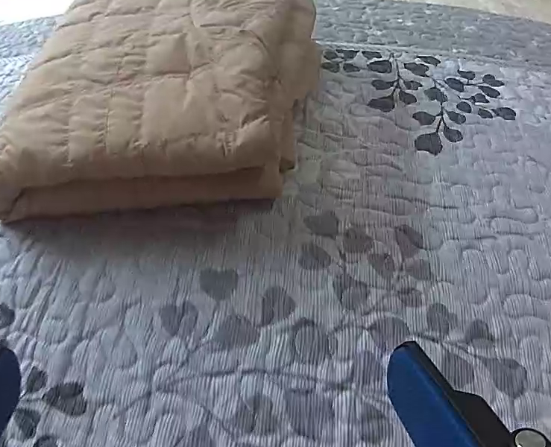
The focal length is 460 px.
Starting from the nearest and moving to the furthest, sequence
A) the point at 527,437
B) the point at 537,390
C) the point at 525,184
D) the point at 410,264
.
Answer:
the point at 527,437, the point at 537,390, the point at 410,264, the point at 525,184

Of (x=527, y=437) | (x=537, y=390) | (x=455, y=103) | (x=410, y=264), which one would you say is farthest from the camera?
(x=455, y=103)

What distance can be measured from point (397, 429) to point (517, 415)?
2.93 inches

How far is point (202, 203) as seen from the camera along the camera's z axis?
0.326 meters

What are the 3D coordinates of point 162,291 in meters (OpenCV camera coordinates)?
(-0.070, 0.043, 0.277)

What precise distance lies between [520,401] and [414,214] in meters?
0.149

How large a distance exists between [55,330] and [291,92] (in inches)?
9.27

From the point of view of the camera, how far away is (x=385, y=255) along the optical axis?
29.3 centimetres

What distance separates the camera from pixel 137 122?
277mm

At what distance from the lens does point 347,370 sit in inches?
9.58

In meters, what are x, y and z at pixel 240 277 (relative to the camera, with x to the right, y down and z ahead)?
(-0.022, 0.034, 0.284)

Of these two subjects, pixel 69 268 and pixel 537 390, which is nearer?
pixel 537 390

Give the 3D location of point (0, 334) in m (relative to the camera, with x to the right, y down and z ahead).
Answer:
(-0.177, 0.075, 0.253)

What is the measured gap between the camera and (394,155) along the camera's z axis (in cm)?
36.1

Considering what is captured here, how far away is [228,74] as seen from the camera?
0.943 feet

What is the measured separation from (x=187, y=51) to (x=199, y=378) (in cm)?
22.7

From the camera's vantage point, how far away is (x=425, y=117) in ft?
1.296

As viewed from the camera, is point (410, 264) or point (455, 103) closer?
point (410, 264)

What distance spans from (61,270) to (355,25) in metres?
0.439

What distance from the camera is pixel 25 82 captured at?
0.323 meters

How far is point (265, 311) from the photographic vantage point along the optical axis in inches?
10.55

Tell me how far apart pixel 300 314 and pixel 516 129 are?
281mm

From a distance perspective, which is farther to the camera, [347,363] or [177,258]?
[177,258]
